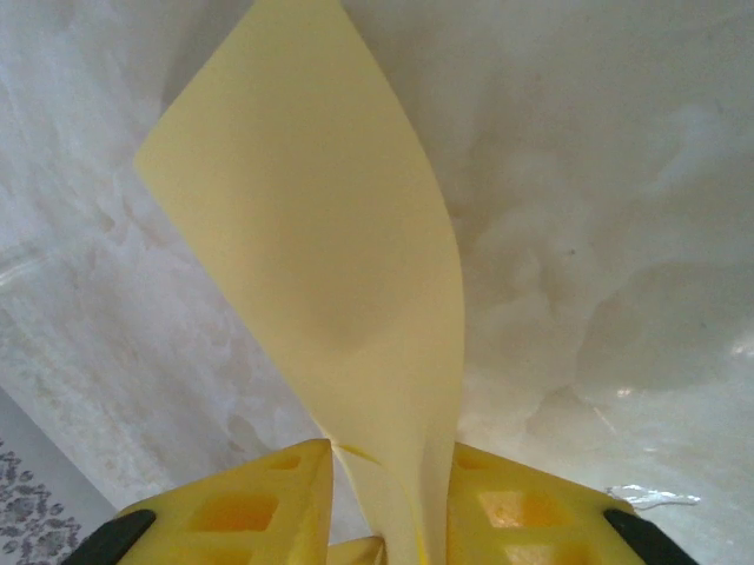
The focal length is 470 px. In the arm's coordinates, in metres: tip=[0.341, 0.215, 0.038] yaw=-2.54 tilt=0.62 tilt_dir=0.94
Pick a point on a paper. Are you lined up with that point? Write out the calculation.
Paper: at (286, 165)
Spot straight below the gripper: (428, 397)
Gap right in the image ≈ -0.039 m
Gap up in the image ≈ 0.045 m
Image right, in the arm's axes = (cos(yaw), sin(yaw)) = (cos(-2.54), sin(-2.54)) = (-0.824, -0.566)
Image up, in the arm's axes = (-sin(yaw), cos(yaw)) = (0.566, -0.824)
Move = gap right × image right + gap up × image up = -0.039 × (-0.824, -0.566) + 0.045 × (0.566, -0.824) = (0.058, -0.015) m
Goal = tip + move = (0.341, 0.215) + (0.058, -0.015) = (0.399, 0.200) m
Distance to move = √(0.058² + (-0.015)²) = 0.060 m
Lined up (within 0.02 m)? 0.060 ≥ 0.02, so no
